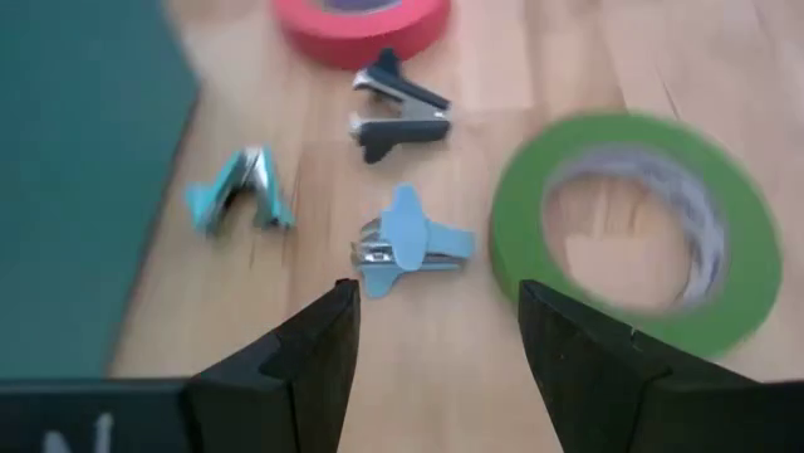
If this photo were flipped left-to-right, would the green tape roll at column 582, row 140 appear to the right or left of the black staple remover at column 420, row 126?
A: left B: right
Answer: A
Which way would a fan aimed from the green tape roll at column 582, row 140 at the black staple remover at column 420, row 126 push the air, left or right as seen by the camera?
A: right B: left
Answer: B
